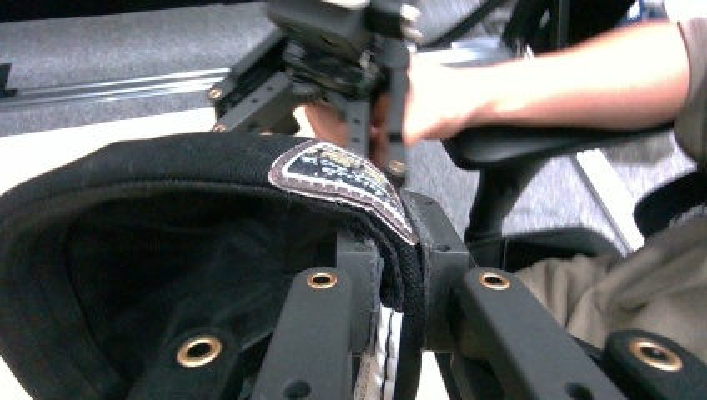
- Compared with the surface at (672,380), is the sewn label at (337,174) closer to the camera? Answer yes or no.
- no
